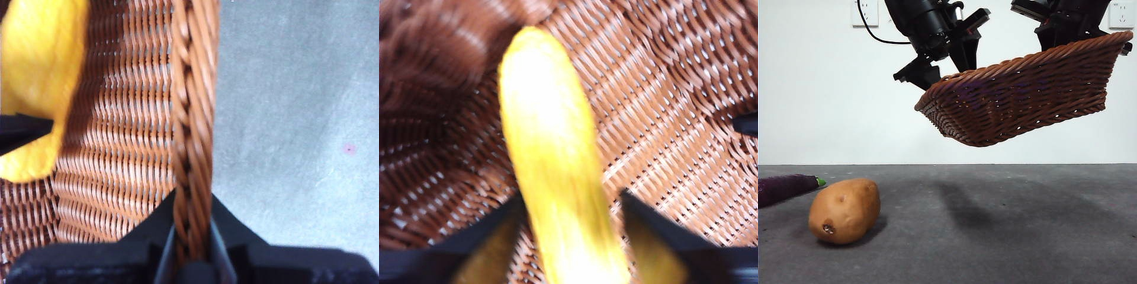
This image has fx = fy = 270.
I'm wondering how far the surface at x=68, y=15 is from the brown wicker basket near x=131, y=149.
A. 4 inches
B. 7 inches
A. 4 inches
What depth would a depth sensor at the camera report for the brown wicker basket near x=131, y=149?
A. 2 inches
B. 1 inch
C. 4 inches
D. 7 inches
D. 7 inches
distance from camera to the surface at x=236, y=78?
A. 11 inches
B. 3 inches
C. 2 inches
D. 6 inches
A. 11 inches
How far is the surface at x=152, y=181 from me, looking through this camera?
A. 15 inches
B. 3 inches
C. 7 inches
C. 7 inches
